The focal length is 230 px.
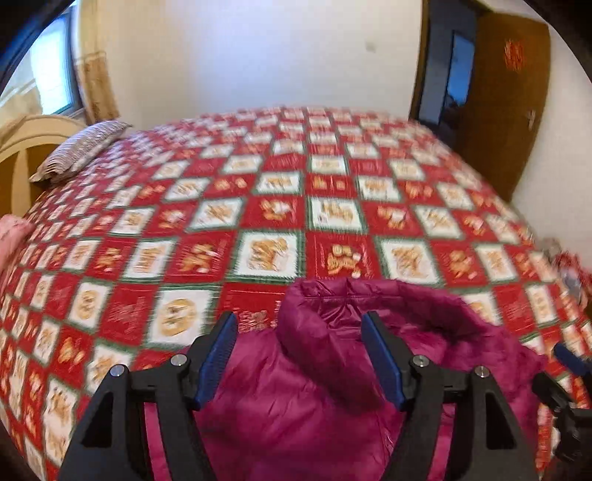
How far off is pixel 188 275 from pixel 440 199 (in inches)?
19.05

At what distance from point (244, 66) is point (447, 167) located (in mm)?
1678

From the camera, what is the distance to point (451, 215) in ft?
1.209

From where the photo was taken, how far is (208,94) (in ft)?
4.640

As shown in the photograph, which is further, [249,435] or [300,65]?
[300,65]

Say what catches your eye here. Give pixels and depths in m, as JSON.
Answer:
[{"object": "checked bedspread", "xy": [259, 222], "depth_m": 0.338}, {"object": "magenta puffer jacket", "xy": [333, 370], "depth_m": 0.153}]

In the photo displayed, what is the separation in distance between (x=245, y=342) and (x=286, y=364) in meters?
0.041

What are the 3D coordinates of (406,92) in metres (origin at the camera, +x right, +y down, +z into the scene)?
(0.949, -1.427, 1.456)

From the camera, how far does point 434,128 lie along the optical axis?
2934mm

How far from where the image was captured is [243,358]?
0.178 m

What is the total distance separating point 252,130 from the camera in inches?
26.04

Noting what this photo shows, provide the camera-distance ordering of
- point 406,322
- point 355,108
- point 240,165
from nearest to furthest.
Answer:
1. point 406,322
2. point 240,165
3. point 355,108

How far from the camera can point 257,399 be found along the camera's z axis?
6.18 inches

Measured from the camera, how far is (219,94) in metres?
1.439

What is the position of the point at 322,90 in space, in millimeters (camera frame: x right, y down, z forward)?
(198, -1332, 1487)

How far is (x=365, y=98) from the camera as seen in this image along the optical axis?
1.536m

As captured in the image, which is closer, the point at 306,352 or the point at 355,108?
the point at 306,352

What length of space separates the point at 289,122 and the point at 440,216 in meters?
0.610
